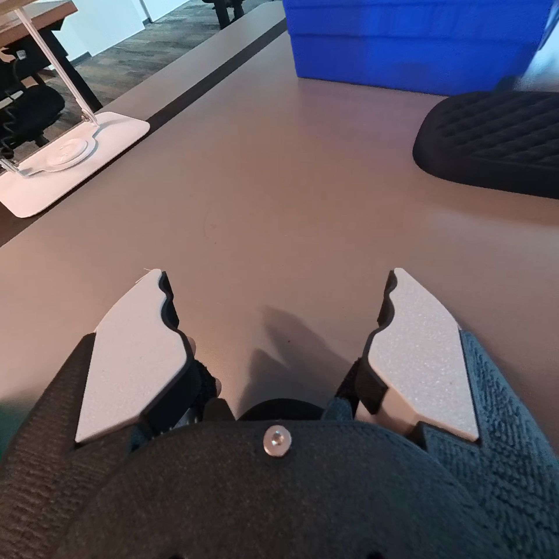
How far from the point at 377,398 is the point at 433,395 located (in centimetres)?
1.4

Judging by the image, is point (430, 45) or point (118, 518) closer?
point (118, 518)

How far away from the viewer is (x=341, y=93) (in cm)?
32.8

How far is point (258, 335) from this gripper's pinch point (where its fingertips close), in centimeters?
6.4

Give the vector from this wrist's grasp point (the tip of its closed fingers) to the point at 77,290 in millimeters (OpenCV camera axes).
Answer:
(-198, 20, 88)

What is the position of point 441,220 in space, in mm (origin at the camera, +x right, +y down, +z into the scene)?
(138, -50, 199)

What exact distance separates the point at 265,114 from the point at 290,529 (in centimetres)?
40.7

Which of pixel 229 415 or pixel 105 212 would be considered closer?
pixel 229 415

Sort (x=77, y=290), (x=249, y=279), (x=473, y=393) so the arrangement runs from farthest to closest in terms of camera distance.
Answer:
(x=77, y=290), (x=249, y=279), (x=473, y=393)

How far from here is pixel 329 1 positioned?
27.6 centimetres

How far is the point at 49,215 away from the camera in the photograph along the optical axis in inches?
11.93

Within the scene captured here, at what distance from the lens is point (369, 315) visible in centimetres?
17.0

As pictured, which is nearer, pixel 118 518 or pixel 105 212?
pixel 118 518

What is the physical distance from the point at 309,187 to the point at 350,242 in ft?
0.276

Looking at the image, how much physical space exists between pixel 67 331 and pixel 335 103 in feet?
1.326

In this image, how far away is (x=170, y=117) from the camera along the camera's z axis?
15.02 inches

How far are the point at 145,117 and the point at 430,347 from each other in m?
0.518

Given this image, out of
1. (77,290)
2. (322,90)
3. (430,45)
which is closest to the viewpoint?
(77,290)

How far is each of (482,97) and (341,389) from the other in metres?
0.315

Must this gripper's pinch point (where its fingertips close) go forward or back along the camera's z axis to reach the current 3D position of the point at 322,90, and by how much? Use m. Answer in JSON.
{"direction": "forward", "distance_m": 0.198}

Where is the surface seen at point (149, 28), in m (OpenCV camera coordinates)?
(-1.915, -3.695, 3.455)

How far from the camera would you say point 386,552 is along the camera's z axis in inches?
1.44

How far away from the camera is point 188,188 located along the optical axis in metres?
0.281

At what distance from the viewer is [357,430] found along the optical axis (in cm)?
5.1

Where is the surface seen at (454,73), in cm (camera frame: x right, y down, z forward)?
(20.1, -23.8, 27.0)

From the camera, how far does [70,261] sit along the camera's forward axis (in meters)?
0.253

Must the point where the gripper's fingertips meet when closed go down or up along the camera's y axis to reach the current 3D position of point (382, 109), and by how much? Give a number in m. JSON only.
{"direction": "up", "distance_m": 0.203}
